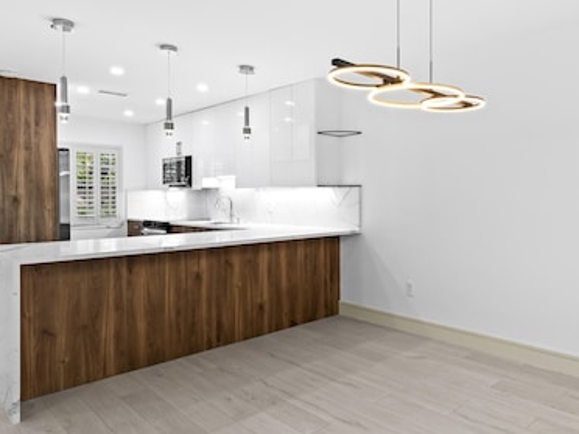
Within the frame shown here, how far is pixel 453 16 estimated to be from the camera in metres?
3.05

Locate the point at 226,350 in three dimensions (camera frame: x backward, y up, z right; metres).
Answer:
(-3.90, -1.09, -0.49)

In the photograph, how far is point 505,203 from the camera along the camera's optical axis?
3.40 m

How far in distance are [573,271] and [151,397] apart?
2.97 m

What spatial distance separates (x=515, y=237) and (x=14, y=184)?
4.86m

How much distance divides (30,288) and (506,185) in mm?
3370

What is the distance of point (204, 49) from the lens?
4.04 m

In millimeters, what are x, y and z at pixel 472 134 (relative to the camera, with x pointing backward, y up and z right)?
(-3610, 692, 1533)

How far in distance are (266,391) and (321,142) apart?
2.62 metres

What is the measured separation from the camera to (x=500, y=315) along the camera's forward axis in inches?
136

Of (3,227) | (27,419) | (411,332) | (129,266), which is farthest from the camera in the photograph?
(3,227)

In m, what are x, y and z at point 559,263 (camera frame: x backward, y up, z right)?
(-3.08, -0.34, 1.98)

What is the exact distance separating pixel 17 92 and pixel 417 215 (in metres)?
4.26

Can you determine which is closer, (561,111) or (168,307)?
(561,111)

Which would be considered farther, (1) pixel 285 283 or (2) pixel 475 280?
(1) pixel 285 283

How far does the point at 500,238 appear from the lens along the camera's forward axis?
135 inches

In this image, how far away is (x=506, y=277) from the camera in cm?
341

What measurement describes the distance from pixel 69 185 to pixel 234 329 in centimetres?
485

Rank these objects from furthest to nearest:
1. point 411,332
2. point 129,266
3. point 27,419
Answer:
point 411,332 → point 129,266 → point 27,419

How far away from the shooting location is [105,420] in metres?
2.79

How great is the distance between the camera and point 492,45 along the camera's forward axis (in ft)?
11.4

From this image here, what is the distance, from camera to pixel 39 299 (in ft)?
10.5

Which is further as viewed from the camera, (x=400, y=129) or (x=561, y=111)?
(x=400, y=129)
